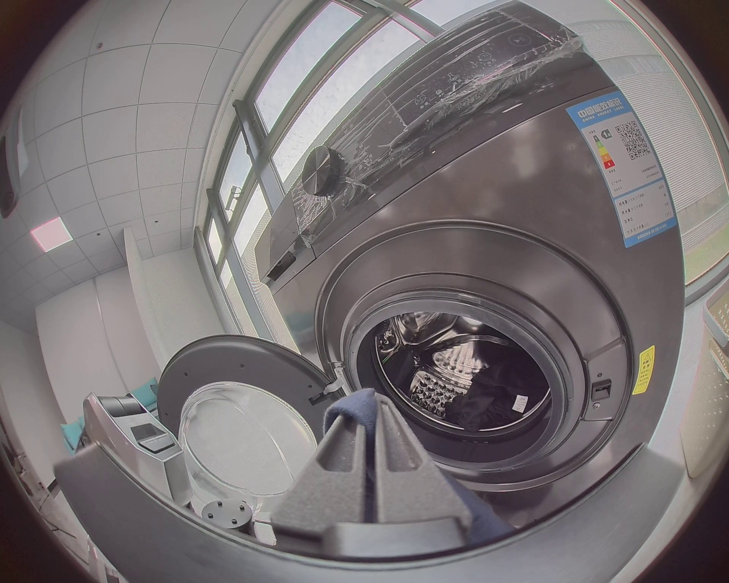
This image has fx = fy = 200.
Quick one: the surface at column 487, row 421 or the surface at column 395, row 221, which is farther out from the camera?
Probably the surface at column 487, row 421.
Can you tell how far the surface at column 214, row 216 is from the camera (centimetres)?
It's roughly 233.1 cm from the lens.
Tell me the distance from the viewpoint to the surface at column 212, row 164. Measure in centimetres.
It's 191.2 cm away.
Guess how far the surface at column 495, row 198 is from the lens. Measure in centimetres.
It's about 12.6 cm away.
Is it the surface at column 534, row 322 or the surface at column 280, row 441 that's closer to the camera?
The surface at column 534, row 322 is closest.
What's the spatial distance between the surface at column 280, row 441 and the surface at column 214, row 216 (centimetres)?
approx 320.3 cm
